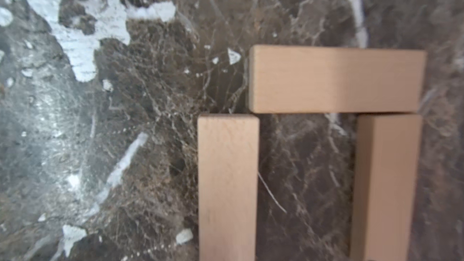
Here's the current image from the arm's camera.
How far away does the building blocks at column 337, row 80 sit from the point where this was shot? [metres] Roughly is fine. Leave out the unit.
0.12
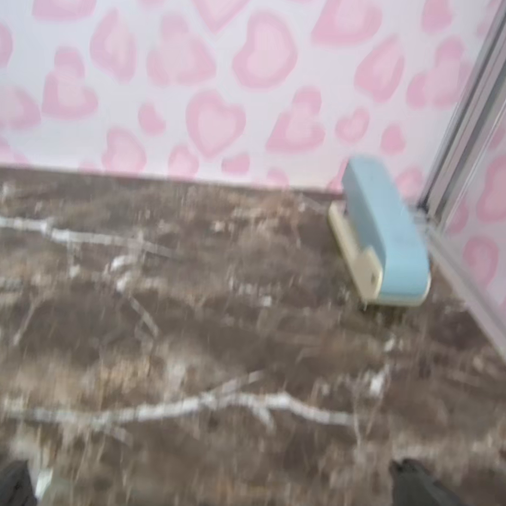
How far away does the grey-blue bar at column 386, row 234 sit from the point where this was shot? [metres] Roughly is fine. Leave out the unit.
0.28
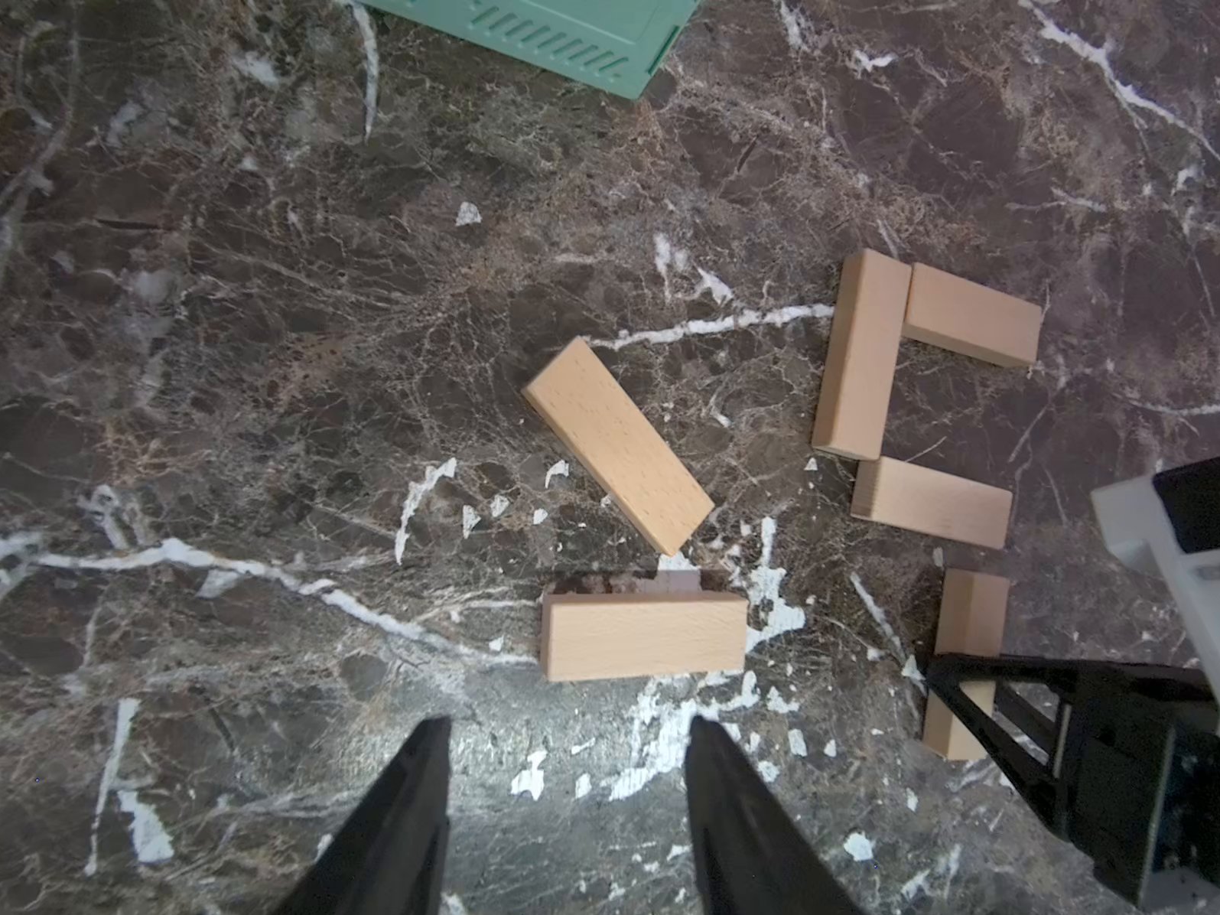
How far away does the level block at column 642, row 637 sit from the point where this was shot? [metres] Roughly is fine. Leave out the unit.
0.21
